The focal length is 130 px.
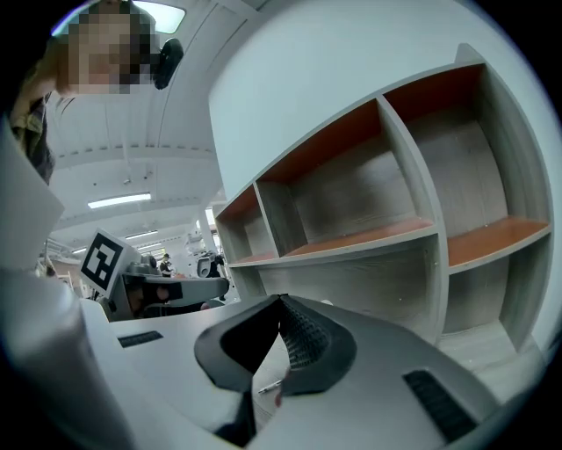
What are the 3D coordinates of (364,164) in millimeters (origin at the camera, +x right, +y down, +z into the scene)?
(196, -151, 262)

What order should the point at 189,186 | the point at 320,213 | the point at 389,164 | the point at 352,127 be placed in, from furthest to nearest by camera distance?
the point at 189,186, the point at 320,213, the point at 389,164, the point at 352,127

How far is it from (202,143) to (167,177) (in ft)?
3.505

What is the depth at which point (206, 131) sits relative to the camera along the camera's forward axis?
60.40 inches

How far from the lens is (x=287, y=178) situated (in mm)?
368

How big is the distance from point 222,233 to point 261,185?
0.312 metres

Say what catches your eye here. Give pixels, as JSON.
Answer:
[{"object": "pen", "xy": [270, 384]}]

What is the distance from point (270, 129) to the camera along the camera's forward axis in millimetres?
412

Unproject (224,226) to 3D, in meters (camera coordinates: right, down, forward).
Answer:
(-0.246, -0.011, 0.545)

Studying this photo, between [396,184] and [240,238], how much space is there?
1.922ft

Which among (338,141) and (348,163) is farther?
(348,163)

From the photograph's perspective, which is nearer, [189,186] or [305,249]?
[305,249]

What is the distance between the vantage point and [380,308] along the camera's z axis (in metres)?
0.281

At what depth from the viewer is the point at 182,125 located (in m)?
1.241

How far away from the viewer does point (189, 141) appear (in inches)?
62.05

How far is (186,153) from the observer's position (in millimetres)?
1703

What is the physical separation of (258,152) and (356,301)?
0.614 metres

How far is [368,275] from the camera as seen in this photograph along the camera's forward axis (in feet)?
0.984
